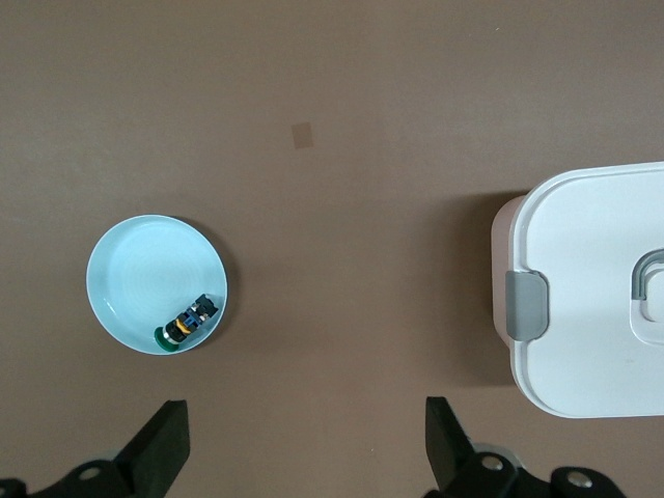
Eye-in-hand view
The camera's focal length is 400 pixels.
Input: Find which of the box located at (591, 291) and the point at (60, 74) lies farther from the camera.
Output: The point at (60, 74)
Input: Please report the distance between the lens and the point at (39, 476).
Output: ~59.2 centimetres
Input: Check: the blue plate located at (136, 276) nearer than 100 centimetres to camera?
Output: Yes
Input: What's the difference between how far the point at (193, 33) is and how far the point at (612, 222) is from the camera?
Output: ~14.7 centimetres
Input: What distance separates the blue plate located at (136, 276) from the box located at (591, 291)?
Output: ~53.0 centimetres
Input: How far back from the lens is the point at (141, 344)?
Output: ~53.9 centimetres
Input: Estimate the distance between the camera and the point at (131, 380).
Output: ~56.3 centimetres
